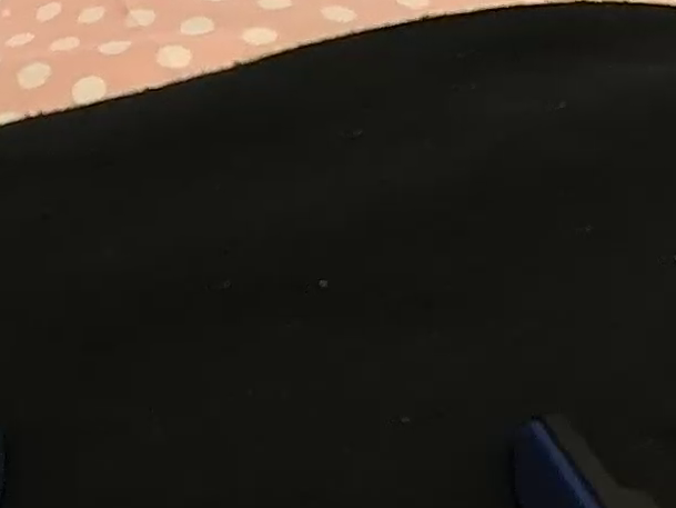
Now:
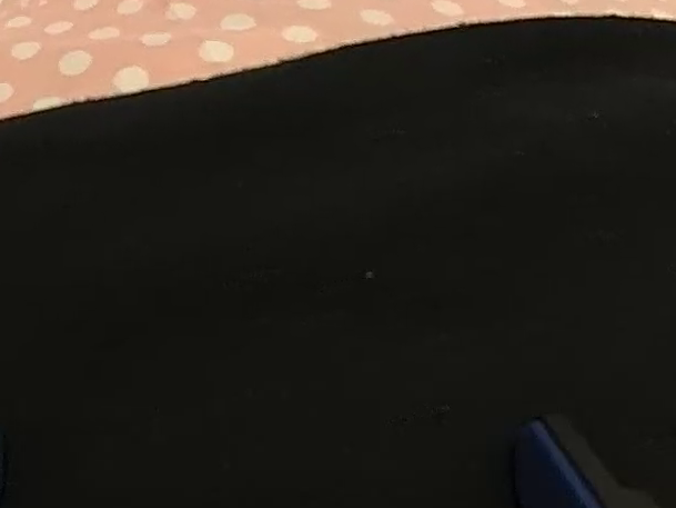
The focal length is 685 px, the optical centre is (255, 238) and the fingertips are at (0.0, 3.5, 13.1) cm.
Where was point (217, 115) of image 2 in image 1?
[184, 120]
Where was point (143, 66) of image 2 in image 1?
[101, 75]
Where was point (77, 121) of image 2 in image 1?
[36, 134]
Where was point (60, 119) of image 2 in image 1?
[18, 133]
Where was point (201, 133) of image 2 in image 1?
[174, 139]
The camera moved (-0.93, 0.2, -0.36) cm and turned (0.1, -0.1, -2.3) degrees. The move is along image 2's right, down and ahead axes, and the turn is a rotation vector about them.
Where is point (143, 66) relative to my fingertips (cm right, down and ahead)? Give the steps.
In image 1: (101, 75)
Lens distortion: too large to triangulate
Estimated depth ≈ 19.3 cm
Right of the camera ≈ -3.2 cm
Down from the camera ≈ -5.0 cm
From the fingertips = (right, down, depth) − fingertips = (-3.2, -5.0, 19.3) − (0.0, 3.5, 13.1) = (-3.2, -8.5, 6.2) cm
Between the fingers? no
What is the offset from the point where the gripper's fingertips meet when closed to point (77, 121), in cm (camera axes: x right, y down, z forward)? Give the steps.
In image 1: (36, 134)
Lens distortion: too large to triangulate
Estimated depth ≈ 15.3 cm
Right of the camera ≈ -4.1 cm
Down from the camera ≈ -2.7 cm
From the fingertips = (right, down, depth) − fingertips = (-4.1, -2.7, 15.3) − (0.0, 3.5, 13.1) = (-4.1, -6.2, 2.2) cm
Between the fingers? no
